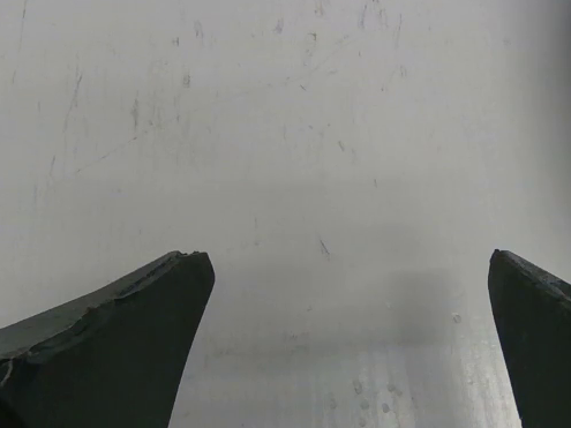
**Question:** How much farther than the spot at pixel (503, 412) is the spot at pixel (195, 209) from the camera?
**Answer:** about 3.5 cm

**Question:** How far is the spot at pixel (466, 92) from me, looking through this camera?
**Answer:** about 21.2 cm

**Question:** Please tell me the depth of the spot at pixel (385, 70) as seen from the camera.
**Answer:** about 21.9 cm

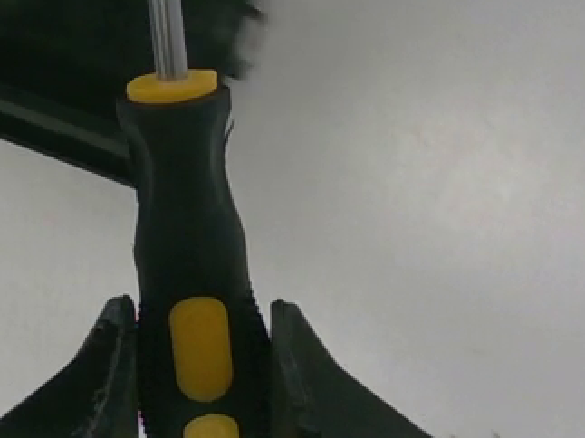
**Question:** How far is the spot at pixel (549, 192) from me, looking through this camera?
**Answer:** about 27.6 cm

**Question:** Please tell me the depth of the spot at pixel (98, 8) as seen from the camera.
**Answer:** about 26.4 cm

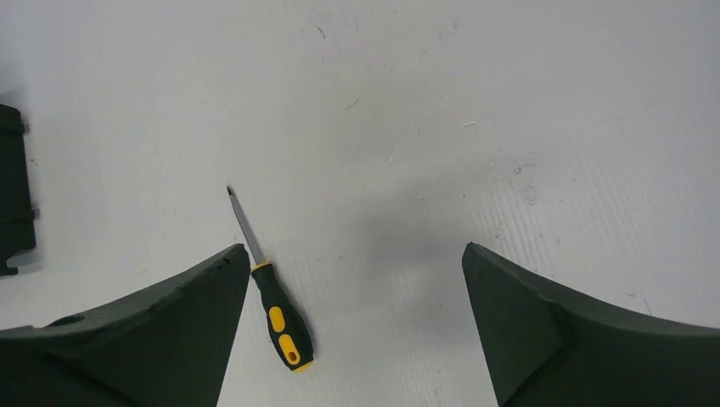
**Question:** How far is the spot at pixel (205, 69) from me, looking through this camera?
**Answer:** about 32.1 cm

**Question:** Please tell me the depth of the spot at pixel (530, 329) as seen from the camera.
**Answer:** about 9.3 cm

